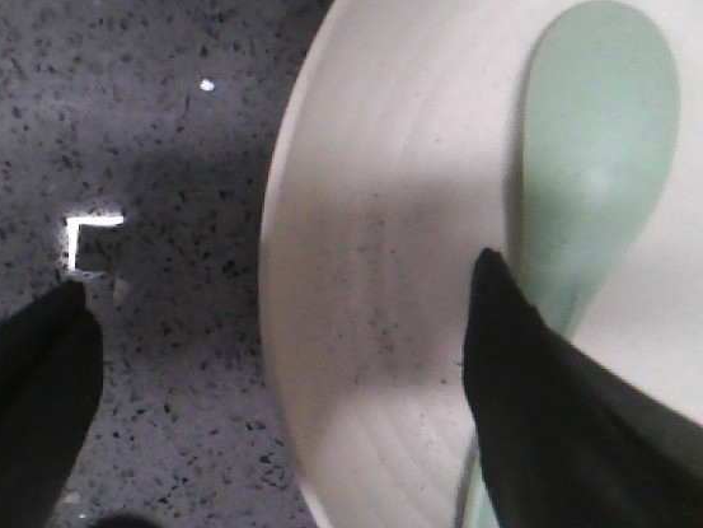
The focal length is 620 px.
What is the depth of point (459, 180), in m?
0.16
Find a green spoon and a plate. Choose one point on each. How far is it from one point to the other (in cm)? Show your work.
Green spoon: pixel (599, 130), depth ≈ 15.0 cm
Plate: pixel (390, 185), depth ≈ 15.3 cm
Offset across the image ≈ 5.1 cm
Depth offset = 15.3 − 15.0 = 0.3 cm
Distance = √(offset across the image² + depth offset²) = √(5.1² + 0.3²) = 5.1 cm
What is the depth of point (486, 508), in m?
0.16
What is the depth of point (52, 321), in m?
0.10
